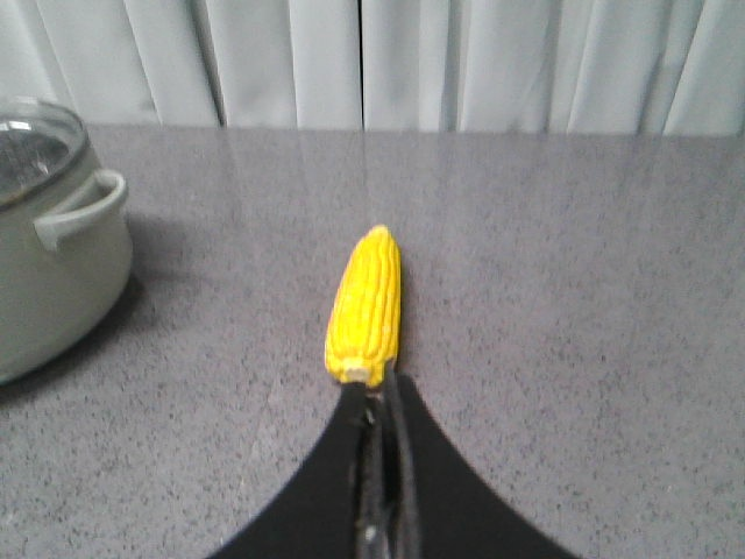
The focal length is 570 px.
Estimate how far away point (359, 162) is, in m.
0.69
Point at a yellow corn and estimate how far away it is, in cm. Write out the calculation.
Position in the image: (366, 315)
Edge pixels: (336, 299), (399, 310)
Size in the image = √((399 - 336)² + (310 - 299)²) = 64 px
True size ≈ 4.7 cm
Distance from the camera = focal length × true size / size in the image = 570 × 4.7 / 64 = 41.9 cm
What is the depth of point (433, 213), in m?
0.59
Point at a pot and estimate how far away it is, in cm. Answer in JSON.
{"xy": [65, 243], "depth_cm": 38.7}
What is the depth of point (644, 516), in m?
0.33
